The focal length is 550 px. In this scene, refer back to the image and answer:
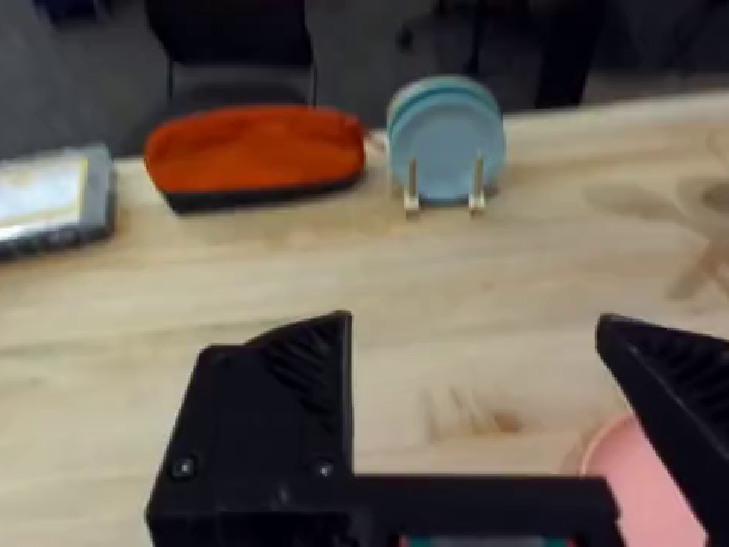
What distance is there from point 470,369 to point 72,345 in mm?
379

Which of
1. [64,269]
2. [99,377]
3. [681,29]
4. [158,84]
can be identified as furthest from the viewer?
[158,84]

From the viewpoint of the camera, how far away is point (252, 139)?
23.53 inches

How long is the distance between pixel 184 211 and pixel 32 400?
257 millimetres

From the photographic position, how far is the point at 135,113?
109.84 inches

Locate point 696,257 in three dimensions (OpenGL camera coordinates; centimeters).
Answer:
(31.5, 1.5, -53.2)

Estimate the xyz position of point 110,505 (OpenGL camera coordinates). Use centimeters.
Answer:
(-19.9, -18.1, -42.6)

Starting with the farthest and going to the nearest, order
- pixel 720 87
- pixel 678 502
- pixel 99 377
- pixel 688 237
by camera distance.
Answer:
pixel 720 87
pixel 688 237
pixel 99 377
pixel 678 502

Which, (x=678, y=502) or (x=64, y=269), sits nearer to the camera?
(x=678, y=502)

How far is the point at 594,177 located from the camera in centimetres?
61.8

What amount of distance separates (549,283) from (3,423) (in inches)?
20.08

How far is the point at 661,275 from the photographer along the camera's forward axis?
520mm

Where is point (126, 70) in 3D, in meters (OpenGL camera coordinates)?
(-1.307, 1.114, -3.024)

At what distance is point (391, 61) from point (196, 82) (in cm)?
128.9

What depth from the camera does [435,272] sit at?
0.55m

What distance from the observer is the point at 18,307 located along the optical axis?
0.57 meters

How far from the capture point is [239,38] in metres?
1.49

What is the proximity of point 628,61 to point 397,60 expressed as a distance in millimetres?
1015

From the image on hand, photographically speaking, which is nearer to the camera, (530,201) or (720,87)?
(530,201)

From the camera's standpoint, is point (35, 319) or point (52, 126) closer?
point (35, 319)

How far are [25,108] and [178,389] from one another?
10.025 feet

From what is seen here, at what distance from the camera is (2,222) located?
0.61m

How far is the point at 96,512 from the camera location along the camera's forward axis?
42.3cm
